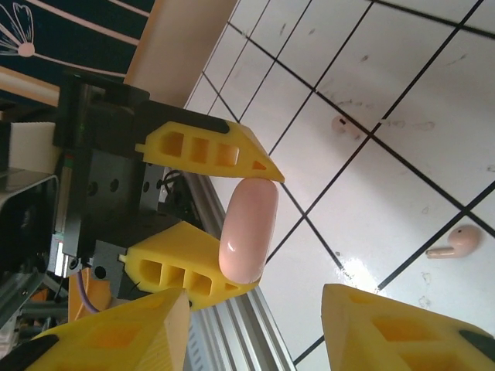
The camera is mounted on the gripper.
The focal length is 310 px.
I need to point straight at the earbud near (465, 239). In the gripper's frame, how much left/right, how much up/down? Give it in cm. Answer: 13.7 cm right; 4.3 cm down.
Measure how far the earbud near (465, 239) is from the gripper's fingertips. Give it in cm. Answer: About 17.1 cm.
